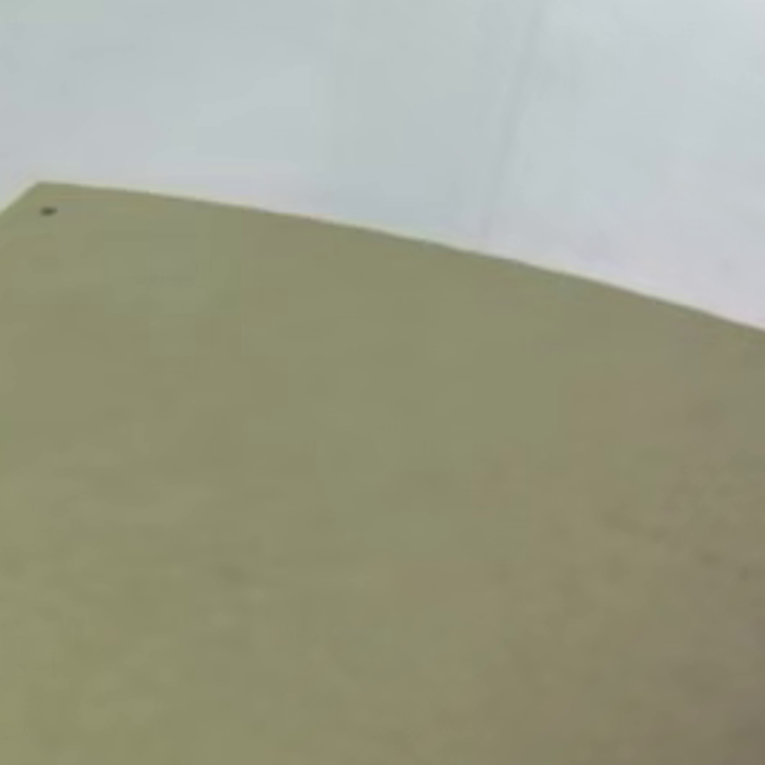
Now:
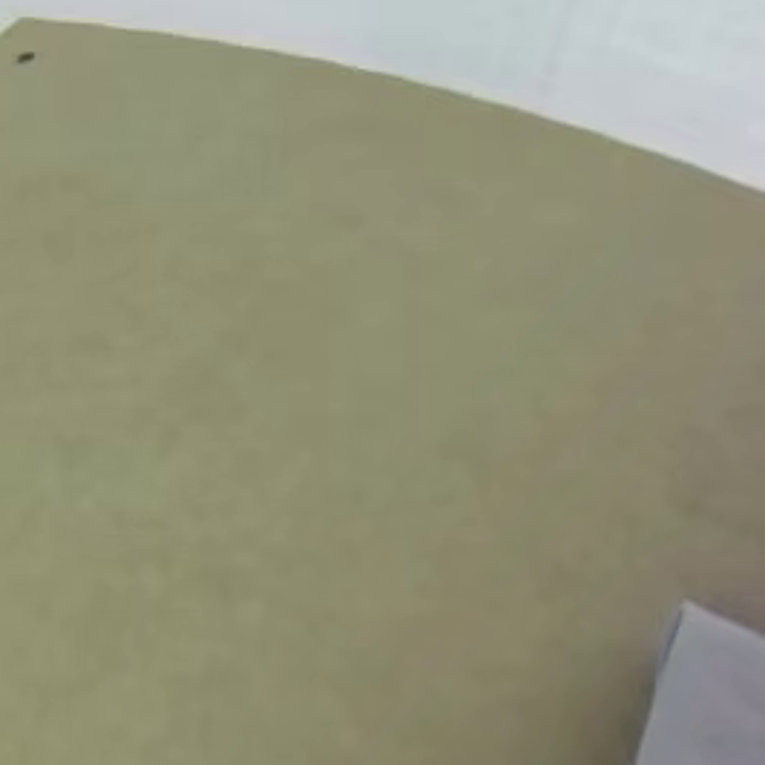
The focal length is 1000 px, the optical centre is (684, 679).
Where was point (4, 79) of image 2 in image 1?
[26, 232]
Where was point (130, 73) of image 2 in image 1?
[143, 228]
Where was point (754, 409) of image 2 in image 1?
[692, 469]
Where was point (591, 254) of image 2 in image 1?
[544, 359]
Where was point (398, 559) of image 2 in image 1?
[396, 582]
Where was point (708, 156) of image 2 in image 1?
[639, 285]
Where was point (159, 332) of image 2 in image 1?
[185, 420]
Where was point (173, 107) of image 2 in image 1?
[183, 255]
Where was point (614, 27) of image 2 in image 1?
[550, 177]
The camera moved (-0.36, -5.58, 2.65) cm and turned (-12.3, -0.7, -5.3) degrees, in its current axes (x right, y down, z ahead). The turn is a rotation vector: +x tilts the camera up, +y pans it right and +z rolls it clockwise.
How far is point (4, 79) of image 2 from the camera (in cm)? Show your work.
Same point in image 1: (26, 232)
Lens distortion: too large to triangulate
Depth ≈ 22.4 cm
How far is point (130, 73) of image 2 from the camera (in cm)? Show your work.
Same point in image 1: (143, 228)
Lens distortion: too large to triangulate
Depth ≈ 24.0 cm
